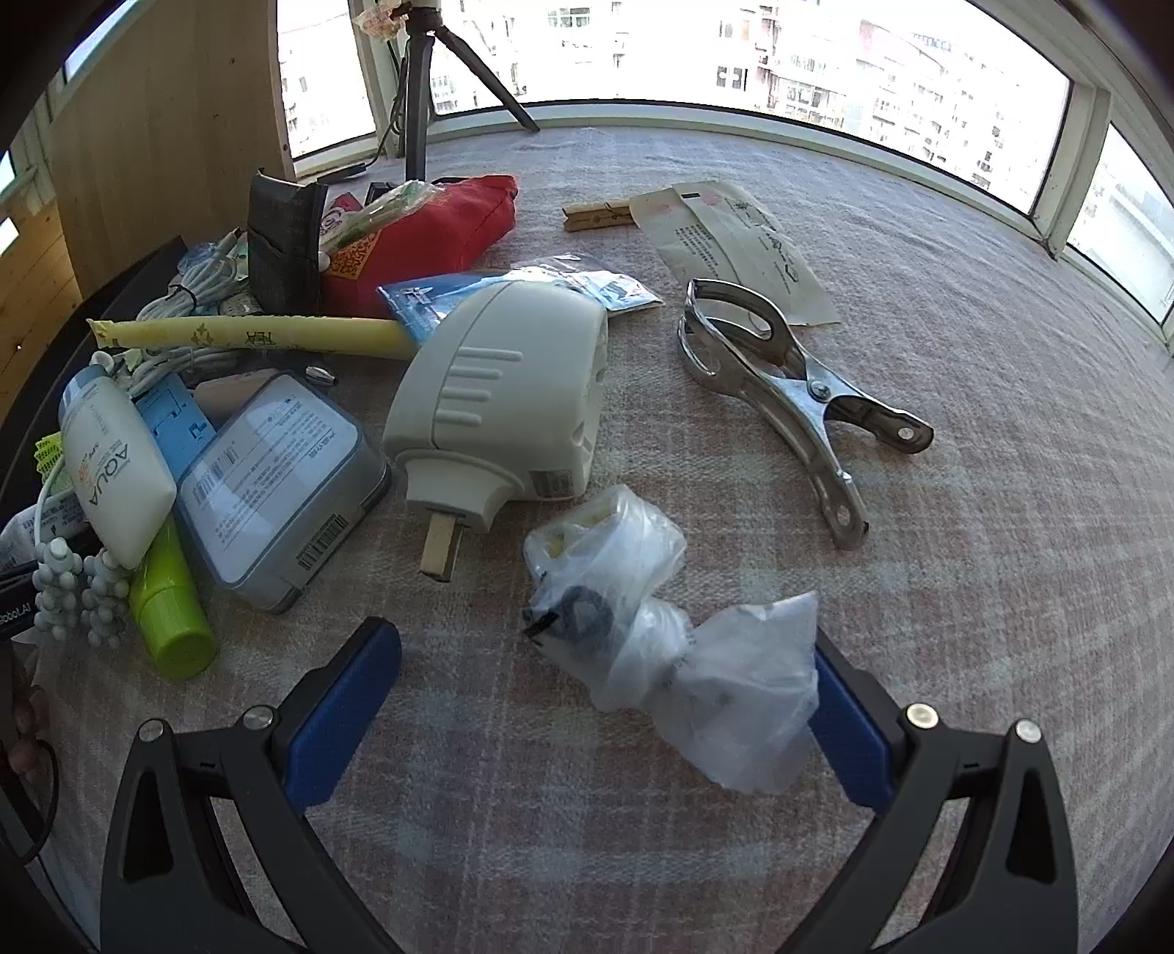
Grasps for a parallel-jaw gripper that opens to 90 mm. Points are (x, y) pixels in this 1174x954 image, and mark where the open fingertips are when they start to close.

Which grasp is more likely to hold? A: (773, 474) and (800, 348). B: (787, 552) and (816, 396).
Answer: A

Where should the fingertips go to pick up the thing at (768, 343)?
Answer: [[737, 454], [860, 381]]

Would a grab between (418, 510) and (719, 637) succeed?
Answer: No

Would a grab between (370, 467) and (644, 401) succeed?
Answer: Yes

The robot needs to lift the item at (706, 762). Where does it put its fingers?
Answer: [[407, 639], [709, 527]]

